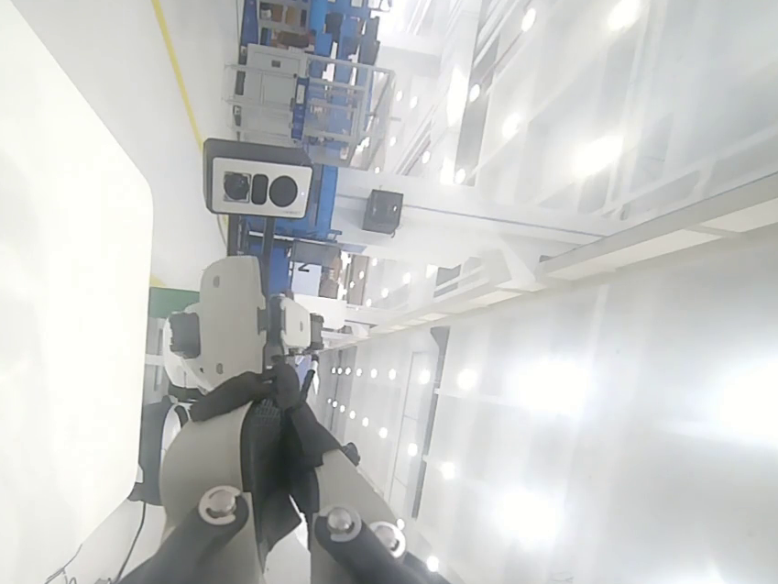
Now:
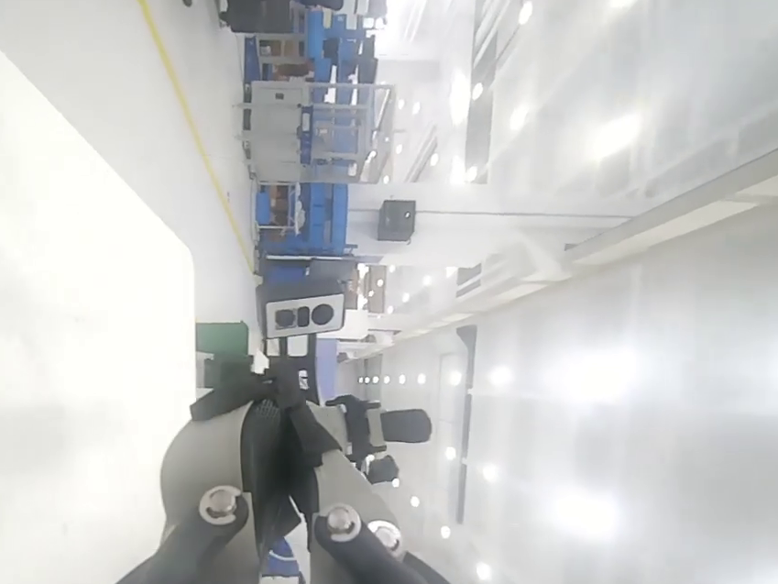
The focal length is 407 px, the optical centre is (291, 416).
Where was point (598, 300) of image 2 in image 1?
[566, 313]
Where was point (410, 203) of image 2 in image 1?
[398, 196]
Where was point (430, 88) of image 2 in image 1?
[429, 83]
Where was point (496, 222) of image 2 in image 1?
[478, 226]
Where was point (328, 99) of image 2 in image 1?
[326, 76]
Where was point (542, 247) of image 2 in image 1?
[520, 257]
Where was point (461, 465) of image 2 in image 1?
[421, 462]
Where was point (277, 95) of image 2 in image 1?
[273, 63]
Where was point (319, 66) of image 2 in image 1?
[320, 40]
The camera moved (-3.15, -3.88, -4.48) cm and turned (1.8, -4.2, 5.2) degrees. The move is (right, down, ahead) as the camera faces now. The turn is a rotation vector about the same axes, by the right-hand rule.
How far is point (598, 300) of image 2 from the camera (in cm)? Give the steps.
Match in image 1: (566, 313)
Lens distortion: small
Corrected for the turn = (566, 313) rotated by (-1.8, 4.2, -5.2) degrees = (598, 294)
Shift in y = 294 − 300 = -6 px, too small to triangulate
Depth ≈ 456.1 cm
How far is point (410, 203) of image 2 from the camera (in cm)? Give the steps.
Match in image 1: (398, 196)
Lens distortion: small
Corrected for the turn = (398, 196) rotated by (-1.8, 4.2, -5.2) degrees = (408, 198)
Shift in y = 198 − 203 = -5 px, too small to triangulate
Depth ≈ 522.9 cm
